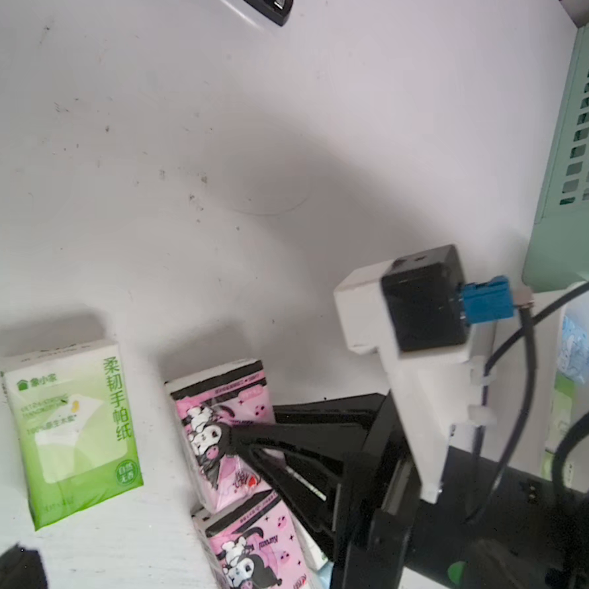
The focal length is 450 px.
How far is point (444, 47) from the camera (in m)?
0.41
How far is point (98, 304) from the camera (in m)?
0.25
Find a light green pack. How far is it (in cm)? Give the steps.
Location: (63, 386)
Opposite edges: (56, 349), (91, 505)
Apparent span = √((91 − 56)² + (505 − 349)²) = 160 px
Actual span ≈ 7.3 cm
Depth = focal length × actual span ÷ apparent span = 450 × 7.3 ÷ 160 = 20.5 cm
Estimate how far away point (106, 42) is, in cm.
25.1
